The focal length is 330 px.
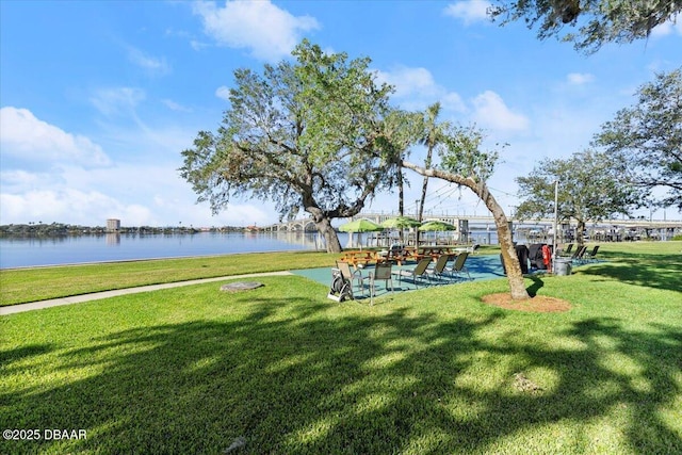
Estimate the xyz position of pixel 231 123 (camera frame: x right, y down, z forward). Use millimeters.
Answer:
(-6979, -6672, 21312)

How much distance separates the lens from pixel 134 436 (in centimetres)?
268

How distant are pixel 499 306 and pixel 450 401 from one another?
4.13m

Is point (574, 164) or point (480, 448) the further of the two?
point (574, 164)

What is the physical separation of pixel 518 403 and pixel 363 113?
23.7 feet

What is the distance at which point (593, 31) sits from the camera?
686 cm

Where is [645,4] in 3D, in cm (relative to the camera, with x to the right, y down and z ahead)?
(520, -381, 570)

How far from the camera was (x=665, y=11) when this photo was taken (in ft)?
19.1

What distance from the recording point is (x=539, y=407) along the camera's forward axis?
9.96ft

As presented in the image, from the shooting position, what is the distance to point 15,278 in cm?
1284

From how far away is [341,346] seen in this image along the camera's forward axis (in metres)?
4.60

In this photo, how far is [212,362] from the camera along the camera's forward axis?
4.07 m

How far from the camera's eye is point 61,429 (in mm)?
2785

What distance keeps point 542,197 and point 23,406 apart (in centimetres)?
2875

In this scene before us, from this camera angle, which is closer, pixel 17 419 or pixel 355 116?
pixel 17 419

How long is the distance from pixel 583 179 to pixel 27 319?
25459 millimetres

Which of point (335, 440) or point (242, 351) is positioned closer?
point (335, 440)

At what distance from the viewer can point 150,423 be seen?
284 centimetres

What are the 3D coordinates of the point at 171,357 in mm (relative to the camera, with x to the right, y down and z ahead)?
(-2170, 1659, 4258)

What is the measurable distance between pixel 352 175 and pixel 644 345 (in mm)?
18734

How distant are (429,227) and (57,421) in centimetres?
1708

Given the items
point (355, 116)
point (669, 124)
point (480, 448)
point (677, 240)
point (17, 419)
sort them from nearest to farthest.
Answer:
point (480, 448)
point (17, 419)
point (355, 116)
point (669, 124)
point (677, 240)

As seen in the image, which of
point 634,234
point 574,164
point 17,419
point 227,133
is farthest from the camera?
point 634,234
